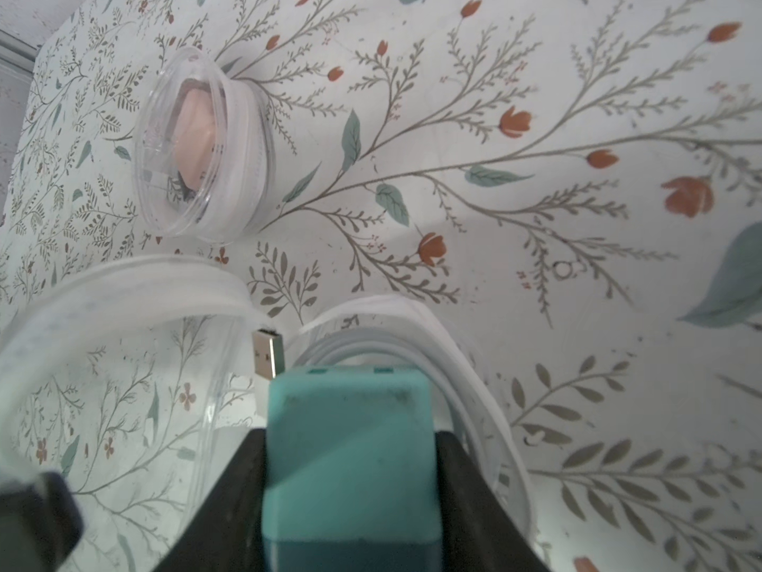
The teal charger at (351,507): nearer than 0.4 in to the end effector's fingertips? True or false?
False.
